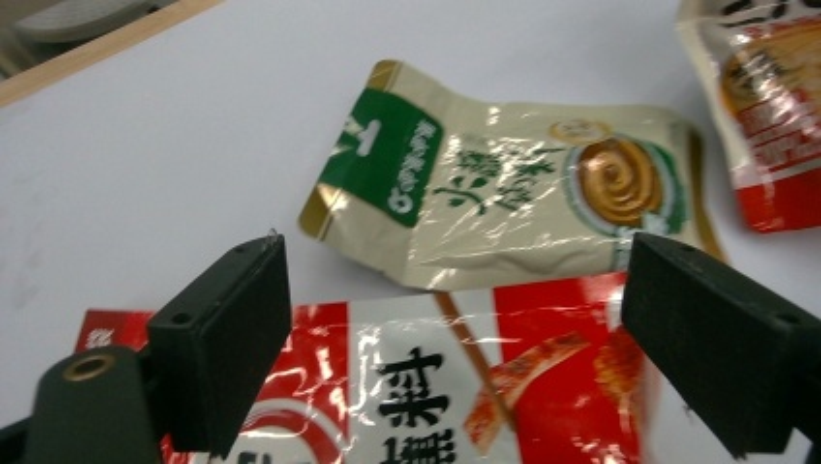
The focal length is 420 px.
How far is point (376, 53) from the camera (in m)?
0.287
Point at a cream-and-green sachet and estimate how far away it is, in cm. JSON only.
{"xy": [477, 194], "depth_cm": 20.1}
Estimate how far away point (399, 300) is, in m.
0.171
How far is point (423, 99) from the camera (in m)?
0.233
